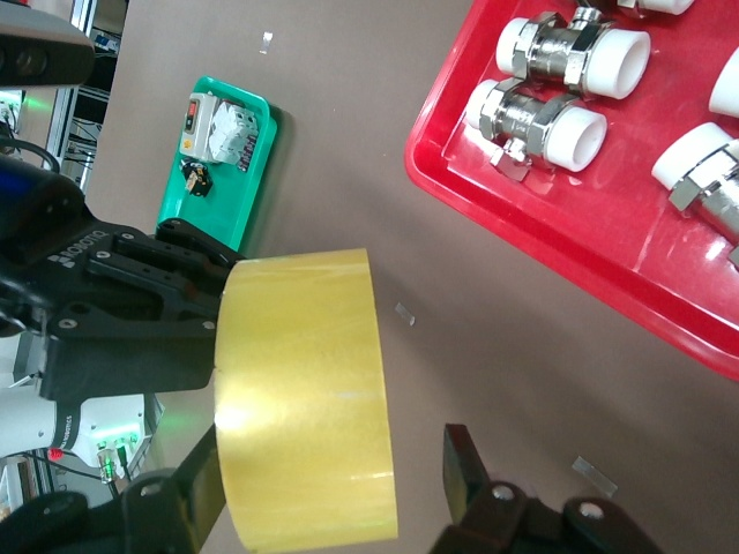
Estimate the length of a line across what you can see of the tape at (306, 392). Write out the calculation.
Physical span ≈ 4.7 cm
Edge pixels: (215, 411), (386, 394)
Apparent span = √((386 − 215)² + (411 − 394)²) = 172 px
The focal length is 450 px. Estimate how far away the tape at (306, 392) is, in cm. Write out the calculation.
Depth = focal length × physical span ÷ apparent span = 450 × 4.7 ÷ 172 = 12.3 cm
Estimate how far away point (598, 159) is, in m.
0.327
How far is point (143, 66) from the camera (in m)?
1.005
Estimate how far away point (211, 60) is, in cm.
77.5
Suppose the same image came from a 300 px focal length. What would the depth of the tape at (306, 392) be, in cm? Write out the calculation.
Depth = focal length × physical span ÷ apparent span = 300 × 4.7 ÷ 172 = 8.2 cm
